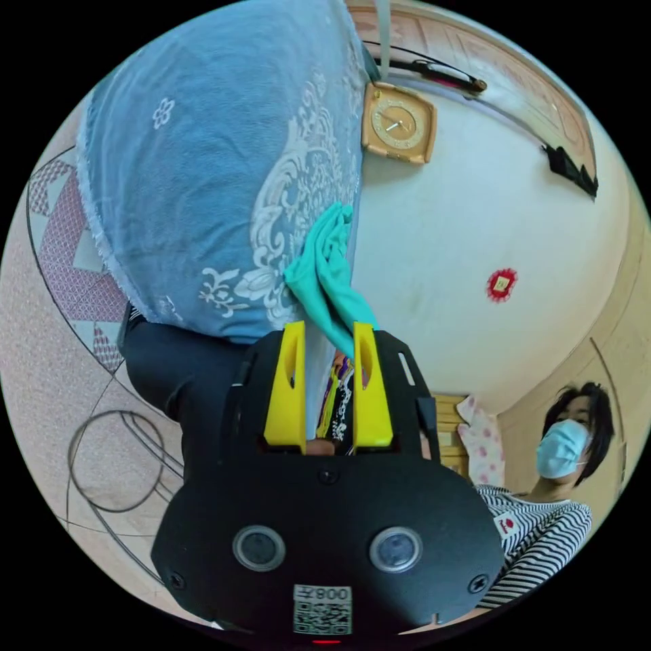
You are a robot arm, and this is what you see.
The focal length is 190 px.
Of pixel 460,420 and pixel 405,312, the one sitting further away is pixel 460,420.
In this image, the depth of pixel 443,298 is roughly 48 inches.
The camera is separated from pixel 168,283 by 6 inches.
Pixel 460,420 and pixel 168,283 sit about 101 inches from each other.
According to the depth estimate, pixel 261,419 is 3 inches from the camera.
